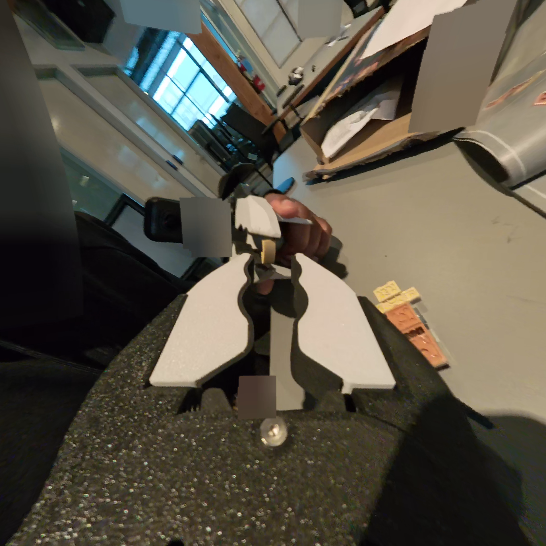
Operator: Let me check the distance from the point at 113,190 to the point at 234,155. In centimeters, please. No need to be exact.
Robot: Around 296 centimeters.
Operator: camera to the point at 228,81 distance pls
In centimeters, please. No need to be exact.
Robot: Depth: 237 centimeters.
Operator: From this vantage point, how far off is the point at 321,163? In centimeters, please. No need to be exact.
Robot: It's roughly 45 centimeters from the lens.
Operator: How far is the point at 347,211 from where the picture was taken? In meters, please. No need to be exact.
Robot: About 0.31 meters from the camera.
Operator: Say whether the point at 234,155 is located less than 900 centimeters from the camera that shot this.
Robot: Yep
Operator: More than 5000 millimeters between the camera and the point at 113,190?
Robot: Nope
